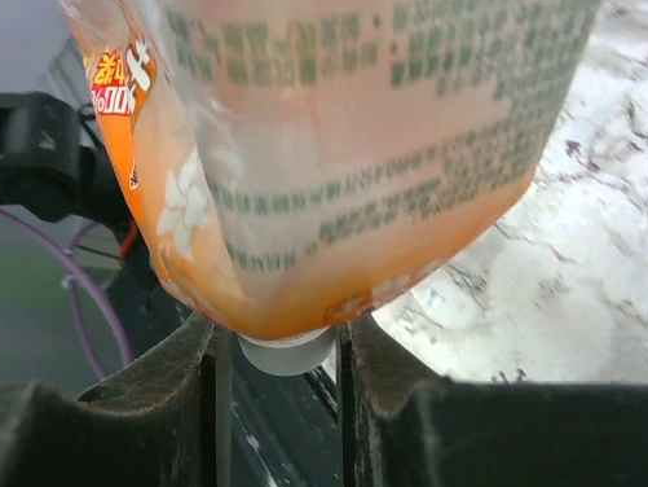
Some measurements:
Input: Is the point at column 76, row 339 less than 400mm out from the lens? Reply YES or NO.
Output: NO.
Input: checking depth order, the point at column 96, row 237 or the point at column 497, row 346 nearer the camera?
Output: The point at column 497, row 346.
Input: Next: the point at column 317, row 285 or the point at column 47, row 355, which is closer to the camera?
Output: The point at column 317, row 285.
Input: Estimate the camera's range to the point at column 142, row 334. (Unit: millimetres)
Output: Around 443mm.
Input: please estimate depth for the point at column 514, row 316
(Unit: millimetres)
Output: Around 292mm.
